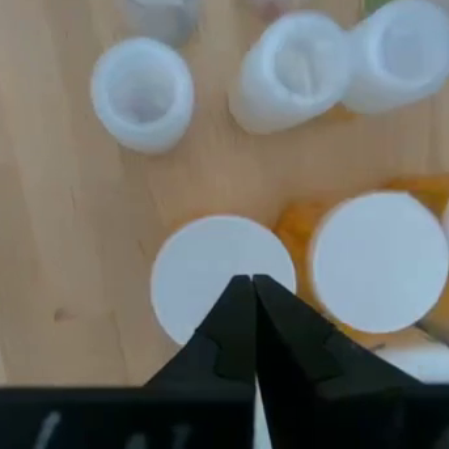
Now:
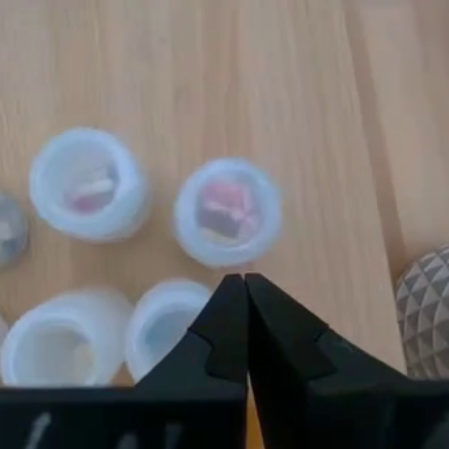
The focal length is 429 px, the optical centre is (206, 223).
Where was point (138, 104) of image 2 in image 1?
out of view
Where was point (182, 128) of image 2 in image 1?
out of view
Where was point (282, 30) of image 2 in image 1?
out of view
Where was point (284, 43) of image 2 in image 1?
out of view
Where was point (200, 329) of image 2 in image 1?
on the gripper
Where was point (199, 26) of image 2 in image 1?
out of view
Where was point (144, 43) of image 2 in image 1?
out of view
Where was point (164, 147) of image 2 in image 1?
out of view
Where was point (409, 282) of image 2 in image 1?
out of view
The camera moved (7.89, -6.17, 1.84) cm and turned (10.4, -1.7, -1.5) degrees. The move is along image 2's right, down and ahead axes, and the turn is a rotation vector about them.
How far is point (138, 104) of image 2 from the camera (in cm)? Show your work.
Same point in image 1: out of view, so can't triangulate
Depth: about 18.1 cm
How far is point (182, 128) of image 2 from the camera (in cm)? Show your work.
Same point in image 1: out of view, so can't triangulate
Depth: about 18.1 cm
